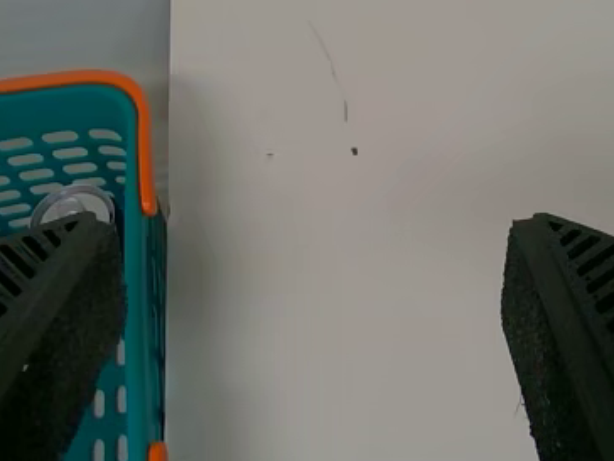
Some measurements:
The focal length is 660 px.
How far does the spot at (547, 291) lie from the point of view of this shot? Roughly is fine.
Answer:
0.10 meters
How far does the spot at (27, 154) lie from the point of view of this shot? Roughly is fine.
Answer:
0.49 meters
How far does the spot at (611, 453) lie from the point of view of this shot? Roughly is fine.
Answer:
0.07 meters
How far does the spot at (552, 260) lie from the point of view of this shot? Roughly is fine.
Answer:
0.10 meters
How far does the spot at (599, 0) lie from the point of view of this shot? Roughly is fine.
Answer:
0.48 meters
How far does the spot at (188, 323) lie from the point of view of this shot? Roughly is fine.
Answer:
0.41 meters
